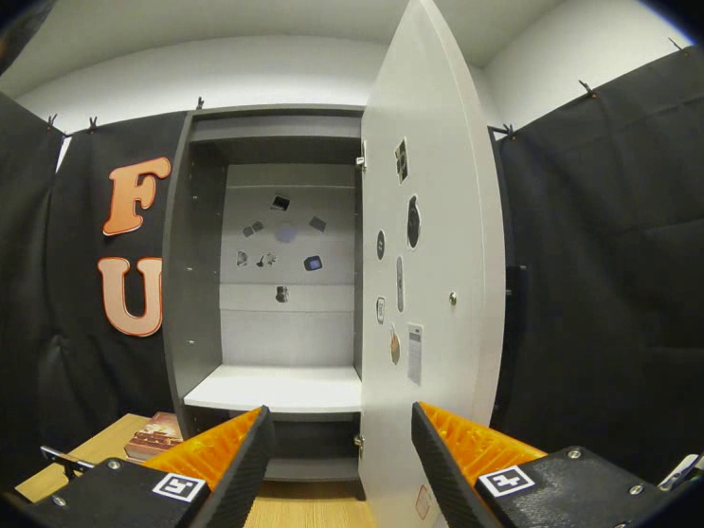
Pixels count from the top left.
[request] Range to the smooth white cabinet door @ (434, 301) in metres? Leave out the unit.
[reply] 0.224
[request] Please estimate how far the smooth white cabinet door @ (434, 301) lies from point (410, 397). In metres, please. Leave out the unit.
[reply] 0.114
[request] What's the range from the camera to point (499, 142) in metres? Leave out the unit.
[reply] 1.240
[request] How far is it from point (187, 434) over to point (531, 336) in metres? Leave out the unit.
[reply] 1.208
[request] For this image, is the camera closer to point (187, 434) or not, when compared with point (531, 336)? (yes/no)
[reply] Yes.
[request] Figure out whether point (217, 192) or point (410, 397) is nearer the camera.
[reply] point (410, 397)
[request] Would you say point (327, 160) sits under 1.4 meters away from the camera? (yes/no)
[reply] Yes.
